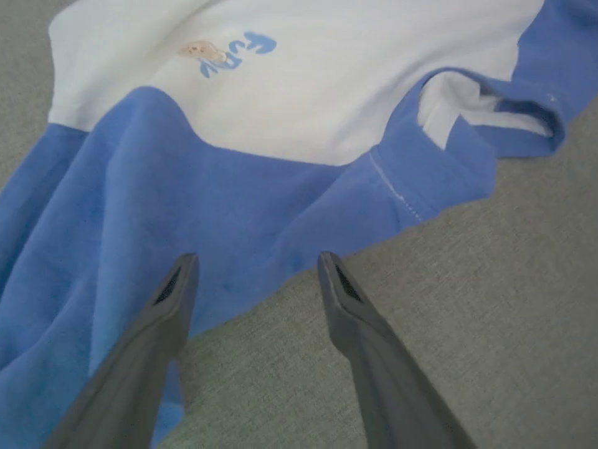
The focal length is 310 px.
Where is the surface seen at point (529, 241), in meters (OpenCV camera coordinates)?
(0.126, 0.009, 0.177)

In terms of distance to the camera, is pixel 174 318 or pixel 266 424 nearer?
pixel 174 318

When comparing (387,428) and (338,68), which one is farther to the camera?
(338,68)

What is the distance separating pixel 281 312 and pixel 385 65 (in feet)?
0.496

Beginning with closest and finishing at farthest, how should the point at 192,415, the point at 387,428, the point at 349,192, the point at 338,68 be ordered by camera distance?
the point at 387,428
the point at 192,415
the point at 349,192
the point at 338,68

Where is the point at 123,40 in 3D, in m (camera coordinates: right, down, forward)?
(-0.094, -0.099, 0.151)

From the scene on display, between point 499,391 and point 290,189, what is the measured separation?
137 mm

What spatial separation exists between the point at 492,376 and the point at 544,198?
10.8 cm

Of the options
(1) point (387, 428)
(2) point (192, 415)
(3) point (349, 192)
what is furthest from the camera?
(3) point (349, 192)

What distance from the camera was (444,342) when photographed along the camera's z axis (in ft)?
0.488

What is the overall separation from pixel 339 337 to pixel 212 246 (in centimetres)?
7.0

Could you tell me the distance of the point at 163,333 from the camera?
0.234ft

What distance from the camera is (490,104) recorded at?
190 millimetres

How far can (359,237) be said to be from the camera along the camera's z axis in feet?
0.467

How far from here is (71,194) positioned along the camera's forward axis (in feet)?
0.378

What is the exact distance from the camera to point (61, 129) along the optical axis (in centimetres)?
13.3

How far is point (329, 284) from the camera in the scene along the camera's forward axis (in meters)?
0.089

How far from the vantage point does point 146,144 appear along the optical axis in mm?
119

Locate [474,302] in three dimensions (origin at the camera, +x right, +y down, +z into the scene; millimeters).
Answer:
(85, 38, 158)

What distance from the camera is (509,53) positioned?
21.2 centimetres

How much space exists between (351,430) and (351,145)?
13.1 cm

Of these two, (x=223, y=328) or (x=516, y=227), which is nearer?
(x=223, y=328)

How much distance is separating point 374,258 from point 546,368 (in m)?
0.106
